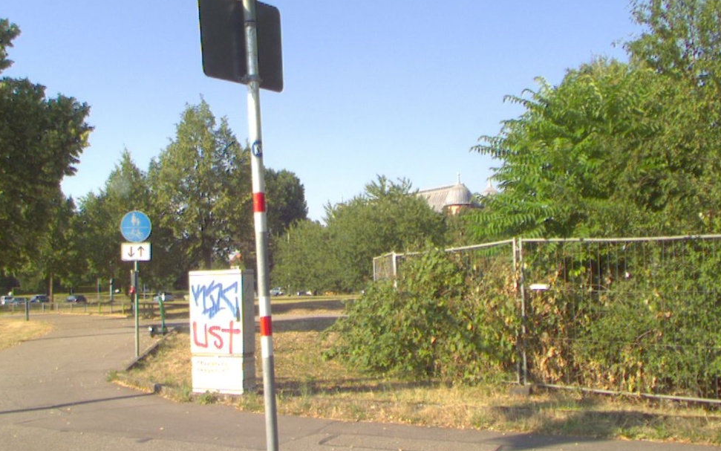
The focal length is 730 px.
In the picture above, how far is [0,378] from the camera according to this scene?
11.4 meters

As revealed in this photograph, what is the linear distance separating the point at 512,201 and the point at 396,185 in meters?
54.5

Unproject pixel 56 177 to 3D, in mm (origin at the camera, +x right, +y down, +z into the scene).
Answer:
(-7400, -1155, 17294)

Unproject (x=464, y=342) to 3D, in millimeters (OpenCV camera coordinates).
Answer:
(1449, 1600, 10411)

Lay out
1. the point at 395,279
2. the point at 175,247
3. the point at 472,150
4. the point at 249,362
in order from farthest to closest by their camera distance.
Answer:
the point at 175,247 → the point at 472,150 → the point at 395,279 → the point at 249,362

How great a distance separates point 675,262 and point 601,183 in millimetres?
2146

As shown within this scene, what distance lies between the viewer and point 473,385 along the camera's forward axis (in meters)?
10.3

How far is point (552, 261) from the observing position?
32.5 ft

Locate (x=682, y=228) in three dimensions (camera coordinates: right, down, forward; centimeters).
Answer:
(374, 6, 902)

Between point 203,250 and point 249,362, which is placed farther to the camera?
point 203,250

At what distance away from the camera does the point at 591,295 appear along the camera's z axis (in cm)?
1067

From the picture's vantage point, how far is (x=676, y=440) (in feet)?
21.0

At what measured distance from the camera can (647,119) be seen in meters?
9.37

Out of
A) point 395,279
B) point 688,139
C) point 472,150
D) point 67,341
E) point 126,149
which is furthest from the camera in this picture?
point 126,149

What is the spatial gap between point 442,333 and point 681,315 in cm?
365

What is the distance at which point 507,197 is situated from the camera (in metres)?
10.5

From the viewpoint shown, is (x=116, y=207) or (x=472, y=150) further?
(x=116, y=207)

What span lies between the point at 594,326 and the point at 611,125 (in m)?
2.71

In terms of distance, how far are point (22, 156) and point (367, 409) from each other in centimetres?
1383

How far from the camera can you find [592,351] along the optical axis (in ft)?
30.0

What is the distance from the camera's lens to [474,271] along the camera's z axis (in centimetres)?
1102

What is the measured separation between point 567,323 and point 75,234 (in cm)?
4469

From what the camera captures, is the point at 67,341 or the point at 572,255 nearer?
the point at 572,255
